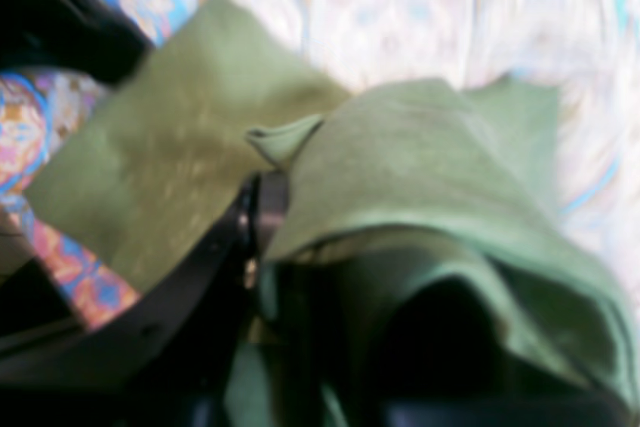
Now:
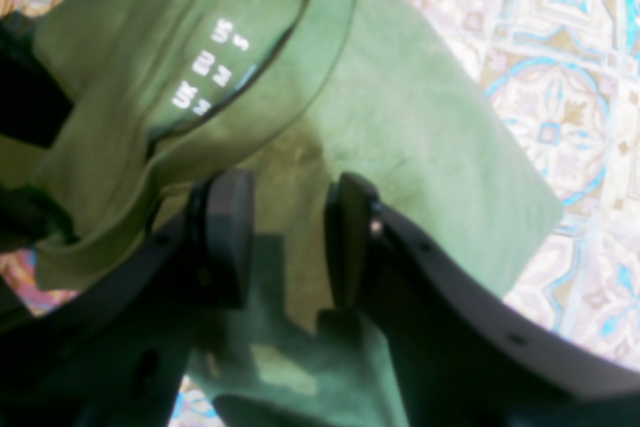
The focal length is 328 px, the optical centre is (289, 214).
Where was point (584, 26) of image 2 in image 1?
[549, 28]
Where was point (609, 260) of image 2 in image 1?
[638, 246]
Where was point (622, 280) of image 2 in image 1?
out of view
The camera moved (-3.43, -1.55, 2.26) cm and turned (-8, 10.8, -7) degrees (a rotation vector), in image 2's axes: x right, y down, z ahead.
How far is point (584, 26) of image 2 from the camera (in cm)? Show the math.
Same point in image 1: (549, 28)
Lens distortion: small
Corrected for the turn = (549, 28) rotated by (8, -10.8, 7) degrees = (498, 21)
Disparity in x = 498 - 584 = -86 px
Pixels from centre = 498 - 289 = 209 px
Depth = (focal length × move right - pixels from centre × move ahead) / disparity = (328 × (-3.43) - 209 × 2.26) / (-86) = (-1125.04 - 472.34) / (-86) = -1597.38 / (-86) = 18.6 cm
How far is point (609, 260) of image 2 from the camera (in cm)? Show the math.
Same point in image 1: (638, 246)
Lens distortion: too large to triangulate
Depth by eye ≈ 19.2 cm
